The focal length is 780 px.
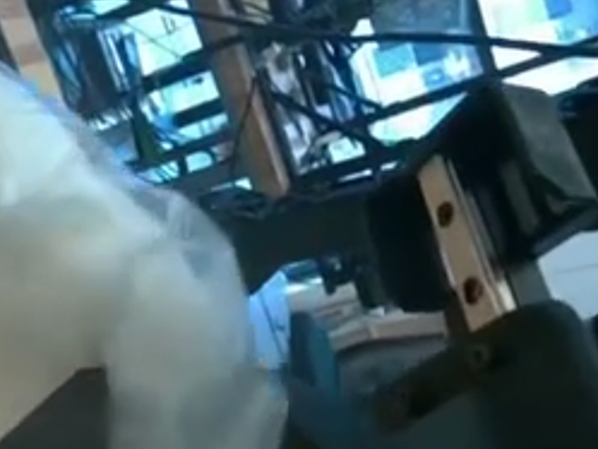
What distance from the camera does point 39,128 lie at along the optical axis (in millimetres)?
125

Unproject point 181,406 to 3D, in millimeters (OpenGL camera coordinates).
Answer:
(-17, -26, -110)

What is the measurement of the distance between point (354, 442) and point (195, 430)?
0.035m

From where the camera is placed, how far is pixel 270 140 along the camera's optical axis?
1.795m

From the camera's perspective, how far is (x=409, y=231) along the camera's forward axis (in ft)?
0.709

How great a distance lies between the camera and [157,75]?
279.7 cm

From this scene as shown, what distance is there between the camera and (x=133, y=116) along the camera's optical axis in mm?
2779

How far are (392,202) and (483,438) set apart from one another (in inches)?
3.15

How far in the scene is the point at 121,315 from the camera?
111 millimetres

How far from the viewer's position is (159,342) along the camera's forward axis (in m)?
0.110

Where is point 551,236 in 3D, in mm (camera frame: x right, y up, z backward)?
(53, -3, -186)

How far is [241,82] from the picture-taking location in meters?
1.723

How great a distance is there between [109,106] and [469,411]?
2.721m

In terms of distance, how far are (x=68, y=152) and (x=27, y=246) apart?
0.060ft

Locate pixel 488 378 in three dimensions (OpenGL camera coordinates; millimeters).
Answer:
(34, -29, -157)

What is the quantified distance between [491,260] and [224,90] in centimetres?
158.6

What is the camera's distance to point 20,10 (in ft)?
2.269
